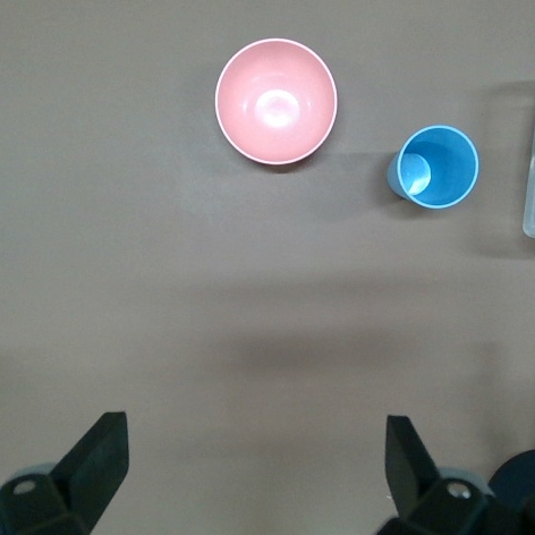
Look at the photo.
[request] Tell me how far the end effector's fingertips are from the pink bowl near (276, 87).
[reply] 44.5 centimeters from the fingertips.
